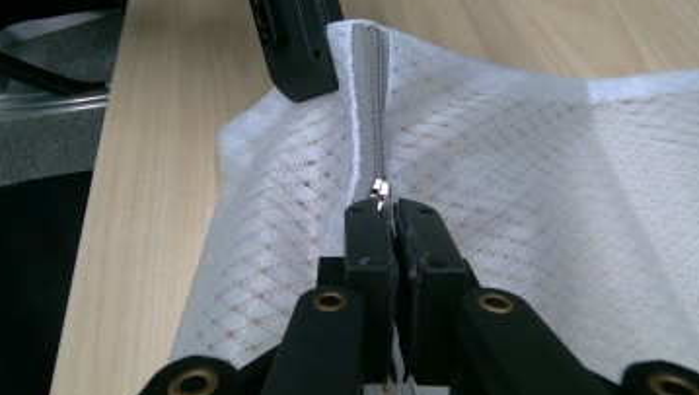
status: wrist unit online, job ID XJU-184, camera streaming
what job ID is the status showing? The job ID is XJU-184.
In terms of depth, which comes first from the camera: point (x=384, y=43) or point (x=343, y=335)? point (x=343, y=335)
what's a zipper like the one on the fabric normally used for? opening and closing fabric
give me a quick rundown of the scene A white mesh fabric item with a grey zip lies on a light wood-look surface. A black gripper reaches in from the bottom with its jaws at the zip's metal slider. Another black object rests on the fabric near the top, and a dark area with grey flooring shows at the left.
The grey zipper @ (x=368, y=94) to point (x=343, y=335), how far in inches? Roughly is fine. 3
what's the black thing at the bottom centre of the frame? It's a black two-jaw gripper.
